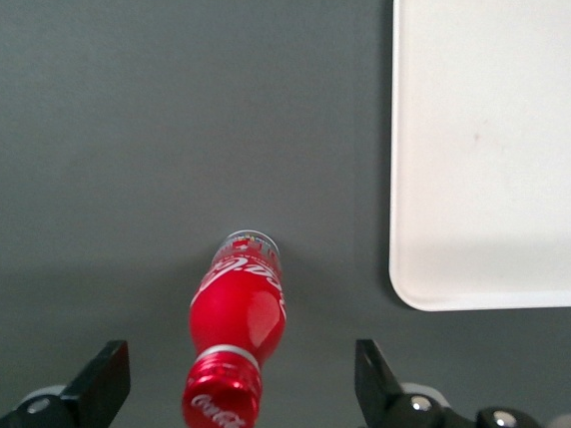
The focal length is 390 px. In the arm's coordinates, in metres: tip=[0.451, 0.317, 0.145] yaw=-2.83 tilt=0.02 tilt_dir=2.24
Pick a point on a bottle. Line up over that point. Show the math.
Bottle: at (236, 337)
Spot straight below the gripper: (237, 347)
Error right in the picture ≈ -0.002 m
Error up in the picture ≈ 0.001 m
Picture right, in the arm's axes = (cos(yaw), sin(yaw)) = (cos(-2.83), sin(-2.83)) = (-0.952, -0.307)
Picture up, in the arm's axes = (-sin(yaw), cos(yaw)) = (0.307, -0.952)
Move = error right × picture right + error up × picture up = -0.002 × (-0.952, -0.307) + 0.001 × (0.307, -0.952) = (0.002, 0.000) m
New position = tip + move = (0.451, 0.317) + (0.002, 0.000) = (0.453, 0.317) m
Length of the move = √(0.002² + 0.000²) = 0.002 m
Lined up before moving (within 0.02 m)? 0.002 < 0.02, so yes
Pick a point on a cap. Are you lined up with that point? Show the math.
Cap: at (222, 405)
Spot straight below the gripper: (237, 347)
Error right in the picture ≈ -0.005 m
Error up in the picture ≈ -0.008 m
Picture right, in the arm's axes = (cos(yaw), sin(yaw)) = (cos(-2.83), sin(-2.83)) = (-0.952, -0.307)
Picture up, in the arm's axes = (-sin(yaw), cos(yaw)) = (0.307, -0.952)
Move = error right × picture right + error up × picture up = -0.005 × (-0.952, -0.307) + (-0.008) × (0.307, -0.952) = (0.002, 0.009) m
New position = tip + move = (0.451, 0.317) + (0.002, 0.009) = (0.453, 0.326) m
Length of the move = √(0.002² + 0.009²) = 0.009 m
Lined up (within 0.02 m)? 0.009 < 0.02, so yes
